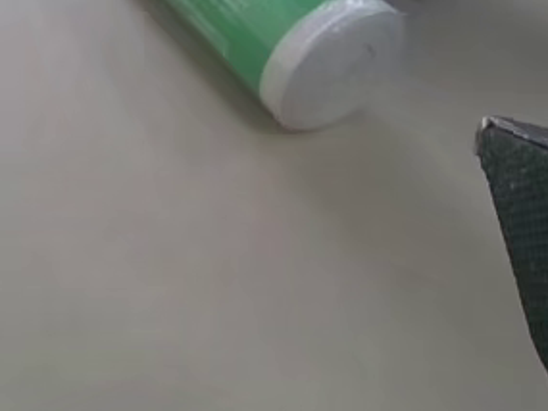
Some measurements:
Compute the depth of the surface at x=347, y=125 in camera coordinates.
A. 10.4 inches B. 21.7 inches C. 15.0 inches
A. 10.4 inches
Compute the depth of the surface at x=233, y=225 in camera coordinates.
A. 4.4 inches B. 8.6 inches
B. 8.6 inches
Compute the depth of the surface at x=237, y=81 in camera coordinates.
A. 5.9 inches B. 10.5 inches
B. 10.5 inches
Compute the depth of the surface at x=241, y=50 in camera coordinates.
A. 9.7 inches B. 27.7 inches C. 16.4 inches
A. 9.7 inches
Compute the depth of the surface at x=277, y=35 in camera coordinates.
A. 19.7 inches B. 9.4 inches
B. 9.4 inches
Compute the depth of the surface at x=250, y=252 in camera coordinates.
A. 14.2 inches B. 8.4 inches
B. 8.4 inches
